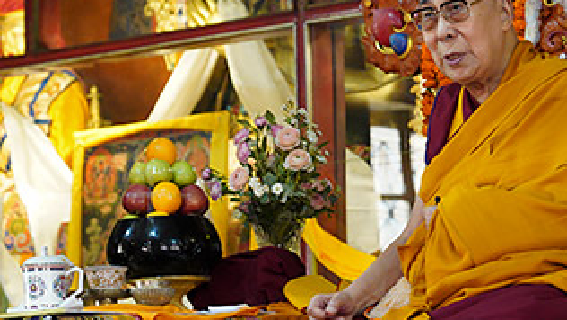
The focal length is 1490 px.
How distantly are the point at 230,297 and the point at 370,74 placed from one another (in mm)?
1871

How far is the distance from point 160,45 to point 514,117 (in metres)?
3.40

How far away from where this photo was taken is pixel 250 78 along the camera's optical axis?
631 cm

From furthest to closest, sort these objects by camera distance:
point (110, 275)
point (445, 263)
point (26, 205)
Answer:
point (26, 205)
point (110, 275)
point (445, 263)

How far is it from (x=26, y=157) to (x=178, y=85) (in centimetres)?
95

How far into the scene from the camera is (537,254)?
3.15 m

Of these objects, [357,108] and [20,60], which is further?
[20,60]

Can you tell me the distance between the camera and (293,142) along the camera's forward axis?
4.70m

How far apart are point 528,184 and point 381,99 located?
8.95ft

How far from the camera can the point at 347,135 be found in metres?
6.00

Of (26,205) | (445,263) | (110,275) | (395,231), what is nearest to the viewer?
(445,263)

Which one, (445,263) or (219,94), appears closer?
(445,263)

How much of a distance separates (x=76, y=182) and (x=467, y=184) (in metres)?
3.67

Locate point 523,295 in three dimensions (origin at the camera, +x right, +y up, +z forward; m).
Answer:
(0.49, -0.28, 3.04)

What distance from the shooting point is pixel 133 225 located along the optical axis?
4319mm

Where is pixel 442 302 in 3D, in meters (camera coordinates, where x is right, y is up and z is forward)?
(0.36, -0.32, 3.33)

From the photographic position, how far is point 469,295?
3.22 metres

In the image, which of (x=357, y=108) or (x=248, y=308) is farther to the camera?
(x=357, y=108)

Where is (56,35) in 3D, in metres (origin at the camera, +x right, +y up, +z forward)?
(-1.06, 0.59, 7.11)

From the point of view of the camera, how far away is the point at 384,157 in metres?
5.92

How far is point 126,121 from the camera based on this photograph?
22.1ft

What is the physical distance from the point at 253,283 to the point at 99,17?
288 cm

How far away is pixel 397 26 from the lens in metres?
4.33
